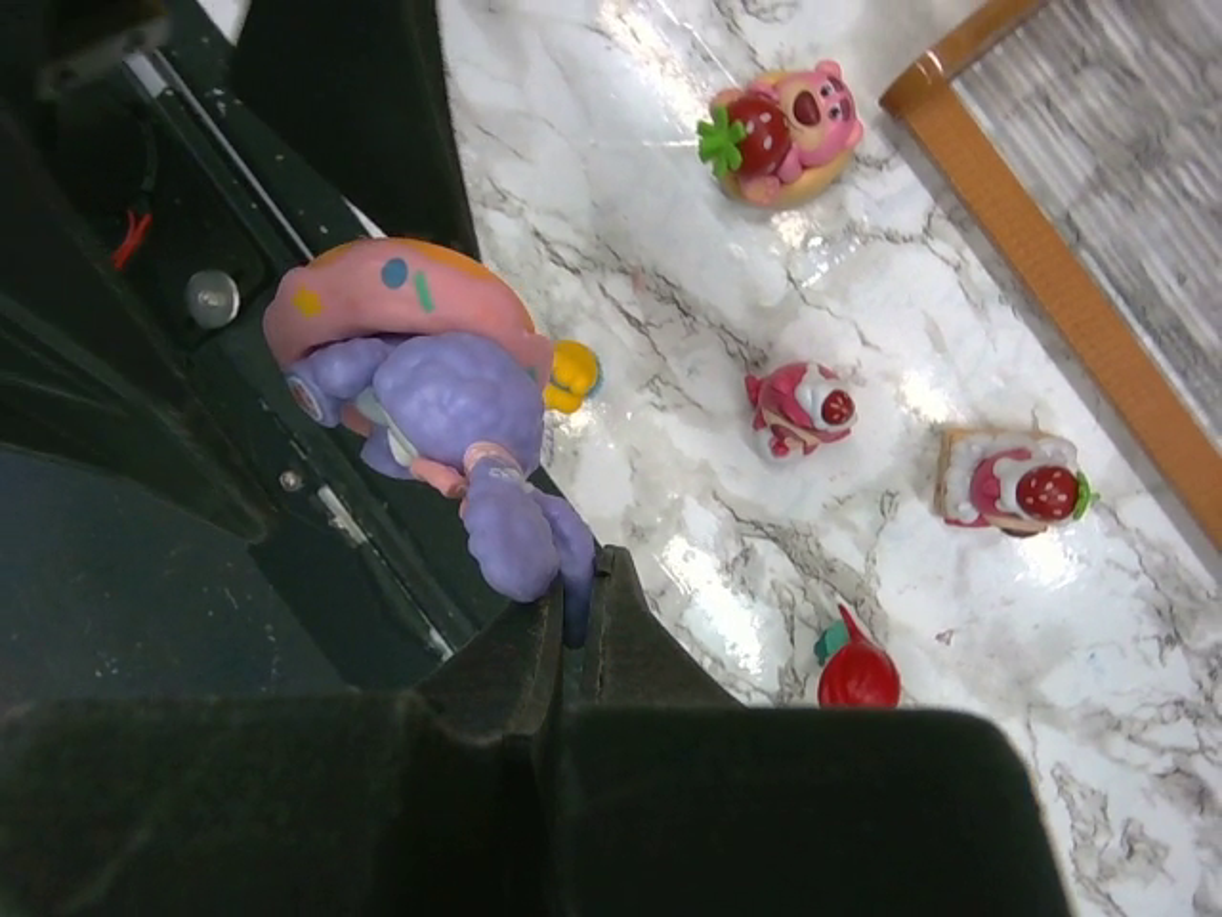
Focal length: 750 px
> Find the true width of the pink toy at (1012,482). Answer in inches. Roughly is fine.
Probably around 2 inches.
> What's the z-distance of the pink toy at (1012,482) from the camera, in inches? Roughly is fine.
Roughly 11 inches.
